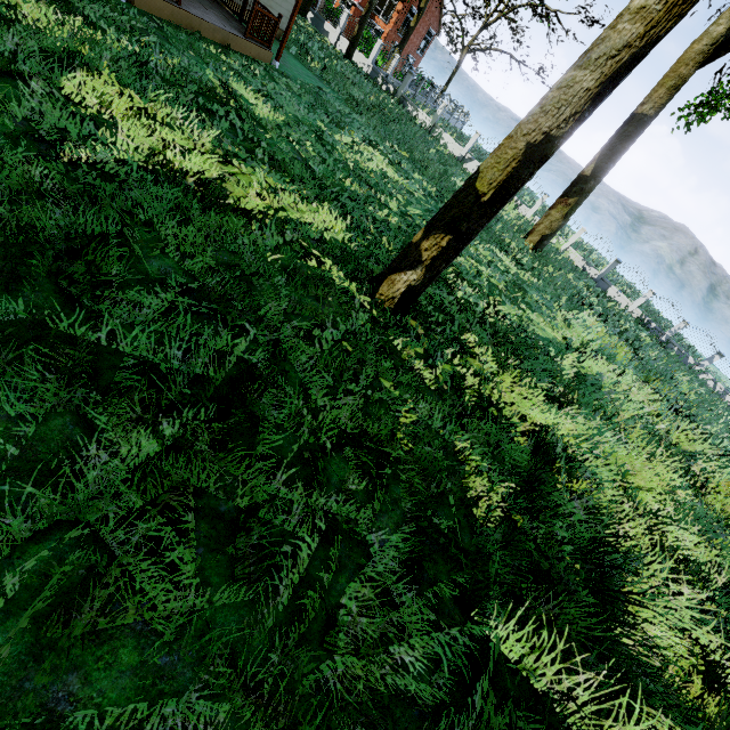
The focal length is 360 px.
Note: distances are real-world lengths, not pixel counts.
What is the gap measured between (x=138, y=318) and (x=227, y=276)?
55.1 inches

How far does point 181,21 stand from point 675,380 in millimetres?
23363

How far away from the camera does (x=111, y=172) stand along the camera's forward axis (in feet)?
15.1

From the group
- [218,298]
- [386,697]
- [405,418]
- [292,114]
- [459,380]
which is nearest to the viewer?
[386,697]

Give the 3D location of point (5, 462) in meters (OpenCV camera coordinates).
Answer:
(-2.19, 0.59, 2.22)

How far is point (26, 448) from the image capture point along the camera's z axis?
7.37 feet

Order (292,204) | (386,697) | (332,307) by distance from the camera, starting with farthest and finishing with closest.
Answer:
(292,204)
(332,307)
(386,697)

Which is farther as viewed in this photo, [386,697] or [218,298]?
[218,298]

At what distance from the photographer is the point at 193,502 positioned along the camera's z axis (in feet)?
9.16

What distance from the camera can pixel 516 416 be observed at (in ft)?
21.8

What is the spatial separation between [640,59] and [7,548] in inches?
300

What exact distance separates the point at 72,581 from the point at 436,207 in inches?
569

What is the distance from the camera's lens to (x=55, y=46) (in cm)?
541

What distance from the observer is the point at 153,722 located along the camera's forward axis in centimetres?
194

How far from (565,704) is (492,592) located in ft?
3.36

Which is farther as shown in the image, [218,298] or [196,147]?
[196,147]

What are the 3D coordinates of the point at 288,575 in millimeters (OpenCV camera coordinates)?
(-601, 1643, 2850)

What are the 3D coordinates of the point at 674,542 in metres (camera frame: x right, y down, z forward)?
(5.24, 3.00, 6.18)

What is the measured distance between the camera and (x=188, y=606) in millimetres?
2357

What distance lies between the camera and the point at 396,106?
24.5 m

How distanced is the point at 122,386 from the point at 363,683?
2.97 m

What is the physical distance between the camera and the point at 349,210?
8.20 m

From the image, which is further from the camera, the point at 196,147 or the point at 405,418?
the point at 196,147
